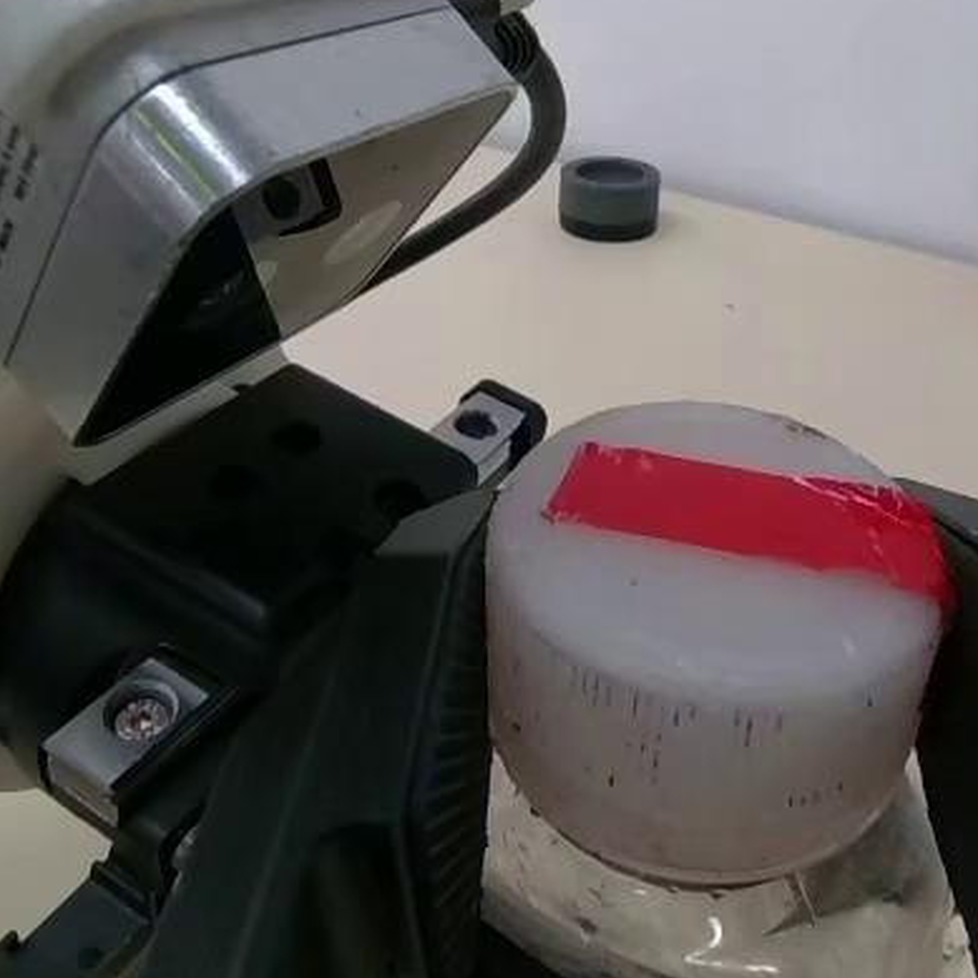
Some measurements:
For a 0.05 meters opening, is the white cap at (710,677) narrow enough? yep
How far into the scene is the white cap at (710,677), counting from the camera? around 0.071 meters
